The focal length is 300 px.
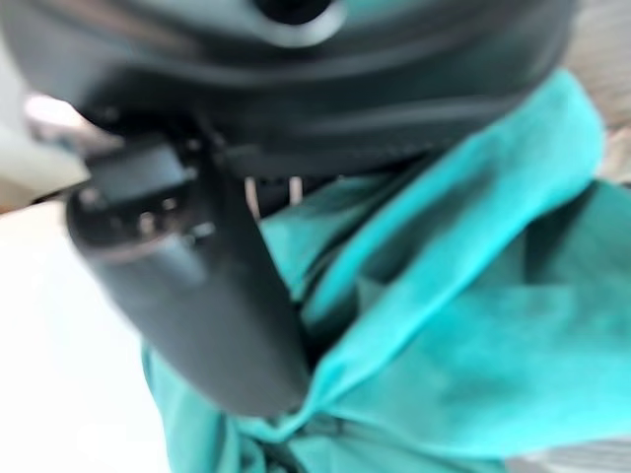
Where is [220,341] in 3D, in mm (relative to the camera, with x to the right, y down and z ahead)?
(-20, 20, 63)

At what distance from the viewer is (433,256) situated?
7.9cm

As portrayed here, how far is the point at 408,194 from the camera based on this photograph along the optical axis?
83mm

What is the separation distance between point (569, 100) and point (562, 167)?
0.064 ft

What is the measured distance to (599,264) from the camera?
0.274 ft

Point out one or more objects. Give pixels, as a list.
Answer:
- teal folds (472, 324)

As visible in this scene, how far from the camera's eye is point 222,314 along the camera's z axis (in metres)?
0.059

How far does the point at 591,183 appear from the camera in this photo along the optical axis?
92 mm

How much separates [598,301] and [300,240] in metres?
0.084

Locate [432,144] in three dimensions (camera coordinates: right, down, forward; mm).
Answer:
(26, -22, 65)

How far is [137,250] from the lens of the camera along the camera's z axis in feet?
0.158

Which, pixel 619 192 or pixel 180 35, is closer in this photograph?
pixel 180 35

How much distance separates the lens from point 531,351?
81 mm

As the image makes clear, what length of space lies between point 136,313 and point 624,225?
0.125m

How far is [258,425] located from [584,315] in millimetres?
99

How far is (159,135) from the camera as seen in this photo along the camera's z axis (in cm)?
5.1

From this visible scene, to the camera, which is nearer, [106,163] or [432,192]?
[106,163]

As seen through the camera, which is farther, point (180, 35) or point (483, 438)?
point (483, 438)
